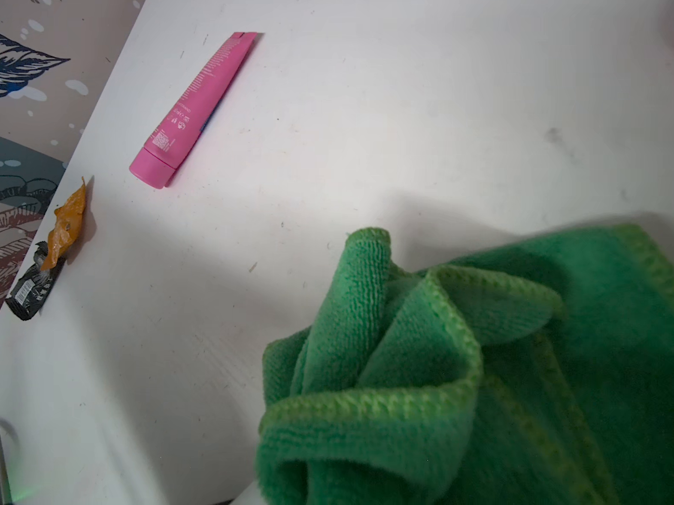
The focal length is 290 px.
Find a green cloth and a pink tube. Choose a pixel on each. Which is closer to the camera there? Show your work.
Green cloth: at (530, 373), depth ≈ 7.3 cm
Pink tube: at (169, 144), depth ≈ 22.6 cm
Comparison: 7.3 < 22.6
Closer: green cloth
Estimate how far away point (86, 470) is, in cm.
21.8
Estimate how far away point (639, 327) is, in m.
0.066
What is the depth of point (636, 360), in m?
0.066
